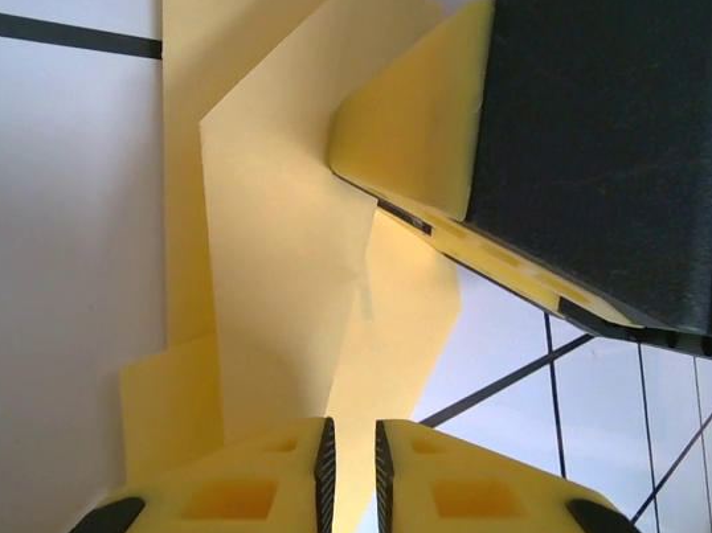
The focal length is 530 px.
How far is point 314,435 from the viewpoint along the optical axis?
8.3 centimetres

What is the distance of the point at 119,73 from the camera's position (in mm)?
98

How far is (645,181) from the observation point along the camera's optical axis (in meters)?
0.070

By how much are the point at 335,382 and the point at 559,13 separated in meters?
0.094

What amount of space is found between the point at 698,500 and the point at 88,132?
409 millimetres

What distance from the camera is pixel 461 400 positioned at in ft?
0.553

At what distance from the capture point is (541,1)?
3.02 inches

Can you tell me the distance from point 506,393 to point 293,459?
0.130m

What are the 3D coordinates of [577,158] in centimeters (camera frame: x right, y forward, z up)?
(3.1, 7.4, 1.5)

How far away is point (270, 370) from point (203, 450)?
0.021 metres

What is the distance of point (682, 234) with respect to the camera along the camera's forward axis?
6.9 centimetres

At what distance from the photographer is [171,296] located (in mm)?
103

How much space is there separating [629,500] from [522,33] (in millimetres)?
262

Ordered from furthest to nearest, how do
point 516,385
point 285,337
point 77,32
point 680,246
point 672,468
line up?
point 672,468 > point 516,385 > point 285,337 > point 77,32 > point 680,246

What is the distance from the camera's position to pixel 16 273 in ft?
0.279

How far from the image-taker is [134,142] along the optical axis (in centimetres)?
9.9

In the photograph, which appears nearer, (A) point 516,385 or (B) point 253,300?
(B) point 253,300

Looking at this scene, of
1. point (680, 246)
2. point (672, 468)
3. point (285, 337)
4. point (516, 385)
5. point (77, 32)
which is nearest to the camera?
point (680, 246)

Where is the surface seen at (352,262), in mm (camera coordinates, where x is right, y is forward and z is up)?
(-1, 132, 1)

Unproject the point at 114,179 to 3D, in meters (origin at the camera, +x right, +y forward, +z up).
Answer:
(-0.045, 0.096, 0.016)

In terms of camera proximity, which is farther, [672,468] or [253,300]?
[672,468]

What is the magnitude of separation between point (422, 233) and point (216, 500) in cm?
9.0

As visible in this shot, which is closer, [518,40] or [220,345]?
[518,40]
